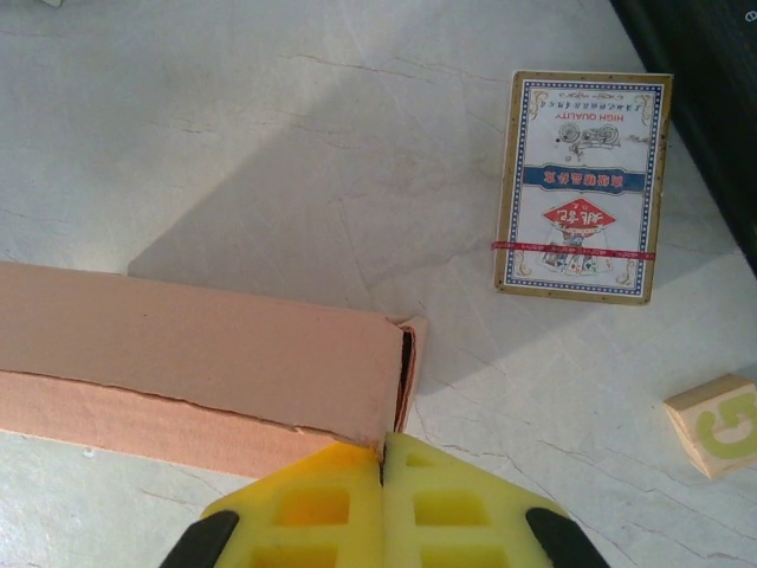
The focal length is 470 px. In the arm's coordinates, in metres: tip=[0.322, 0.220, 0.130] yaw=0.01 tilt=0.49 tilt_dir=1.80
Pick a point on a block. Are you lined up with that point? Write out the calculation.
Block: at (713, 417)
Where the gripper would land: (409, 368)
Gap right in the image ≈ 0.118 m
Gap up in the image ≈ -0.015 m
Image right, in the arm's axes = (cos(yaw), sin(yaw)) = (cos(0.01), sin(0.01)) = (1.000, 0.010)
Image up, in the arm's axes = (-sin(yaw), cos(yaw)) = (-0.010, 1.000)
Move = gap right * image right + gap up * image up = 0.118 * (1.000, 0.010) + (-0.015) * (-0.010, 1.000) = (0.118, -0.014) m
New position = tip + move = (0.322, 0.220) + (0.118, -0.014) = (0.440, 0.206) m
Distance to move = sqrt(0.118^2 + (-0.014)^2) = 0.119 m
Lined up (within 0.02 m)? 0.119 >= 0.02, so no
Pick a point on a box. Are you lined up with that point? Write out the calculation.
Box: at (587, 135)
Where the gripper would land: (409, 368)
Gap right in the image ≈ 0.071 m
Gap up in the image ≈ 0.093 m
Image right, in the arm's axes = (cos(yaw), sin(yaw)) = (cos(0.01), sin(0.01)) = (1.000, 0.010)
Image up, in the arm's axes = (-sin(yaw), cos(yaw)) = (-0.010, 1.000)
Move = gap right * image right + gap up * image up = 0.071 * (1.000, 0.010) + 0.093 * (-0.010, 1.000) = (0.070, 0.094) m
New position = tip + move = (0.322, 0.220) + (0.070, 0.094) = (0.392, 0.314) m
Distance to move = sqrt(0.070^2 + 0.094^2) = 0.117 m
Lined up (within 0.02 m)? 0.117 >= 0.02, so no
